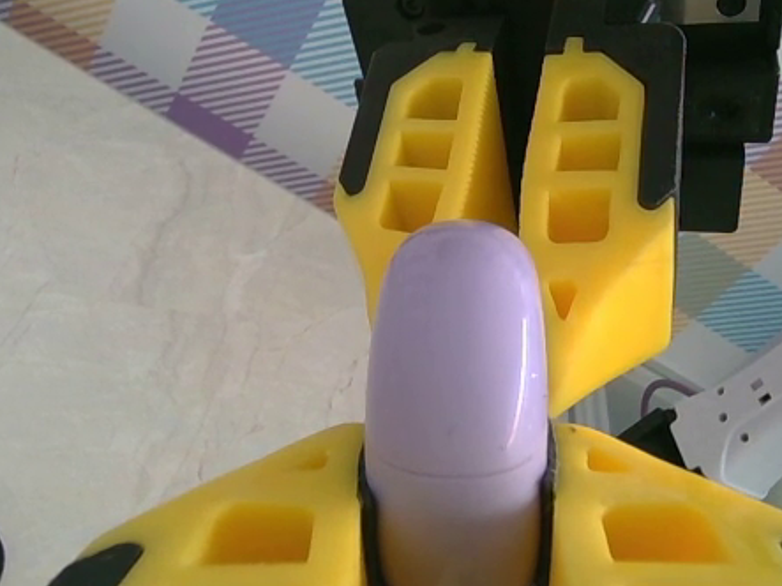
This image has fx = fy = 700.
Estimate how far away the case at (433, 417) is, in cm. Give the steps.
Physical span ~ 1.9 cm
Edge pixels: (366, 417), (548, 417)
Apparent span = 548 - 366 = 182 px
Distance = focal length * physical span / apparent span = 700 * 1.9 / 182 = 7.3 cm
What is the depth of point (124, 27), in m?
0.685
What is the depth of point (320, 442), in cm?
8.1
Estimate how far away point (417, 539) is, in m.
0.068
